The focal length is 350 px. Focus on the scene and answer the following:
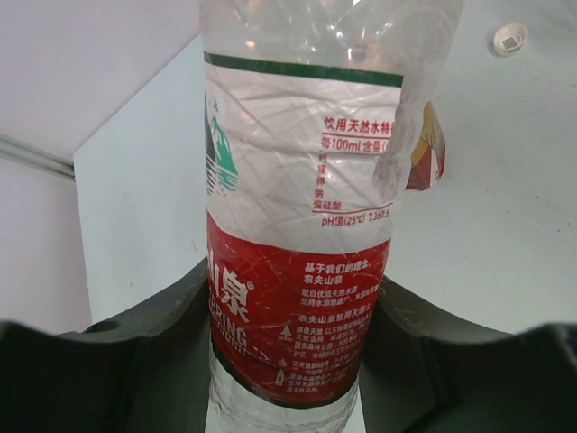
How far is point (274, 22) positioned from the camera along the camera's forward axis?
62mm

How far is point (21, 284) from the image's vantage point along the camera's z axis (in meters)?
0.578

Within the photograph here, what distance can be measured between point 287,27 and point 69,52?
27.78 inches

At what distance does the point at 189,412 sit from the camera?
0.317 feet

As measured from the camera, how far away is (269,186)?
7.2 centimetres

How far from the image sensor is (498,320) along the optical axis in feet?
1.035

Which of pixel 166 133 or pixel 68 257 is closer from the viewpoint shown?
pixel 166 133

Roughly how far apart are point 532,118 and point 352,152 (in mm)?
367

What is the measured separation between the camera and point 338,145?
0.069m

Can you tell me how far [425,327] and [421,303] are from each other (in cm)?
2.0

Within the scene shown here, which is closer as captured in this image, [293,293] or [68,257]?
[293,293]

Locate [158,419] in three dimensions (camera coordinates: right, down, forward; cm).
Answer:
(-2.9, 4.4, 7.6)

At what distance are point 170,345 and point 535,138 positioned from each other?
385 millimetres

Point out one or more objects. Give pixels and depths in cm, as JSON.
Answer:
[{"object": "labelled bottle", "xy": [297, 244], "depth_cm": 7.6}]

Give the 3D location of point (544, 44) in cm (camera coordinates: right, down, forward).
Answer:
(26.0, -17.9, 35.8)

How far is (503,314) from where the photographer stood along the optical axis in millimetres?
315

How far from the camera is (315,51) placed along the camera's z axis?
63 millimetres

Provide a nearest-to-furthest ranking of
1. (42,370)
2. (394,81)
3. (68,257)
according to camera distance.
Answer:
(42,370), (394,81), (68,257)
